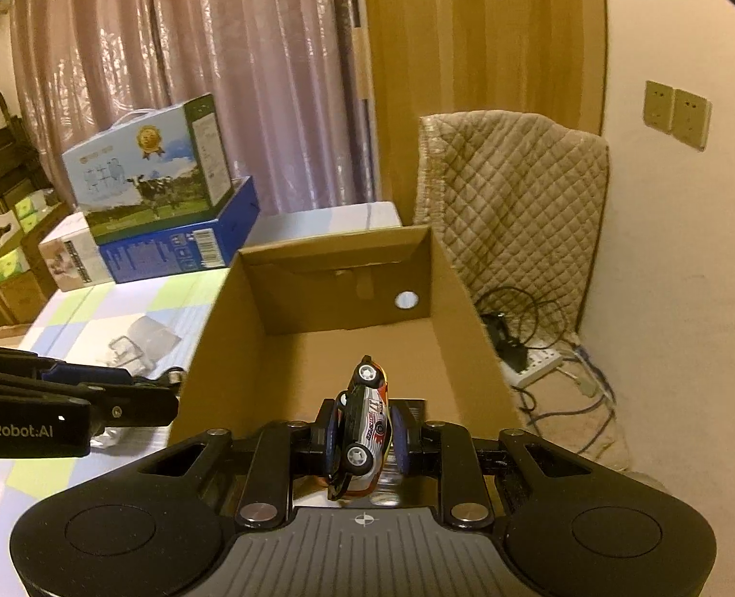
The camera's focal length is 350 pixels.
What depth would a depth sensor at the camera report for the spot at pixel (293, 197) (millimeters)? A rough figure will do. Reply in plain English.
About 1555 mm.
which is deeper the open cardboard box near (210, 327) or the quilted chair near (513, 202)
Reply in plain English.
The quilted chair, I'd say.
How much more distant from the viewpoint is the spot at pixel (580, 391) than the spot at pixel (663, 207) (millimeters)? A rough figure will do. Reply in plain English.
Roughly 211 mm farther from the camera.
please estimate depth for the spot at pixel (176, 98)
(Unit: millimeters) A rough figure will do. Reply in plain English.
Somewhere near 1209 mm.
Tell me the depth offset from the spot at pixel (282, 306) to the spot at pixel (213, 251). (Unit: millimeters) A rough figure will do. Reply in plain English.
Around 153 mm deeper.
